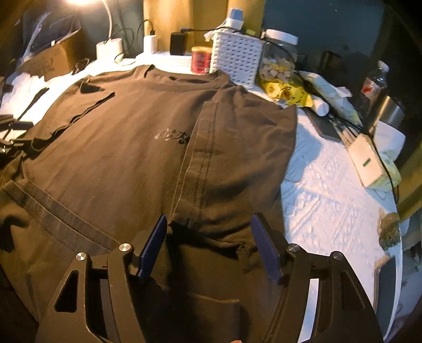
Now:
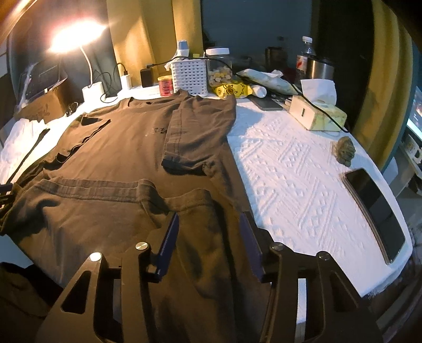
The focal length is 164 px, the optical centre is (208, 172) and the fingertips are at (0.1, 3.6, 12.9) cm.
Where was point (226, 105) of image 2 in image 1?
[283, 118]
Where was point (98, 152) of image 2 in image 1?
[82, 148]
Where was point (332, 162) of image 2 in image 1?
[375, 244]
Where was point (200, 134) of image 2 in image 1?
[241, 167]
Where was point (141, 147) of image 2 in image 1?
[142, 162]
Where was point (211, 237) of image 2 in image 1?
out of view
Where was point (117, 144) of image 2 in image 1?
[109, 142]
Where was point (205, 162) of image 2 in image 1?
[243, 239]
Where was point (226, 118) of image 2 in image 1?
[283, 146]
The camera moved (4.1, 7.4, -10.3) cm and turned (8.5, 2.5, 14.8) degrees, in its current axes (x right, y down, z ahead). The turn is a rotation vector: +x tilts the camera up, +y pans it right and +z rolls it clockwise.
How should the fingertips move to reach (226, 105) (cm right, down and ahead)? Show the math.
Same point in image 1: (283, 118)
Lens distortion: too large to triangulate
Depth ≈ 32.7 cm
Right of the camera ≈ 3.8 cm
Down from the camera ≈ -14.4 cm
From the fingertips = (right, down, depth) − fingertips = (3.8, -14.4, 32.7) − (0.1, 3.6, 12.9) = (3.7, -18.0, 19.8) cm
Would the fingertips close on that exact spot? no
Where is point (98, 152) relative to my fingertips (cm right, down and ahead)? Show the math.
Same point in image 1: (82, 148)
Lens distortion: too large to triangulate
Depth ≈ 25.3 cm
Right of the camera ≈ -20.7 cm
Down from the camera ≈ -3.8 cm
From the fingertips = (right, down, depth) − fingertips = (-20.7, -3.8, 25.3) − (0.1, 3.6, 12.9) = (-20.8, -7.4, 12.4) cm
Would the fingertips close on that exact spot? no
